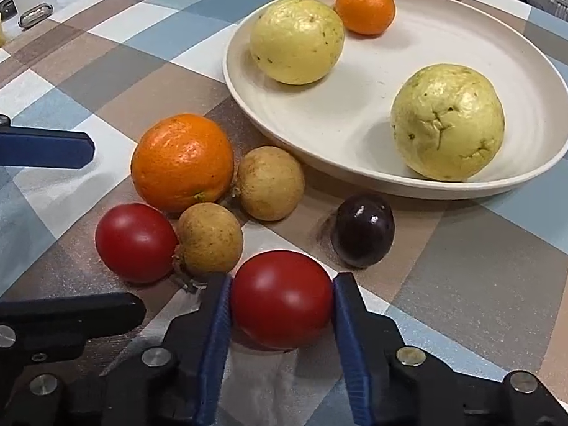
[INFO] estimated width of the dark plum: 2.2 cm
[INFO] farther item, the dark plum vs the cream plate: The cream plate
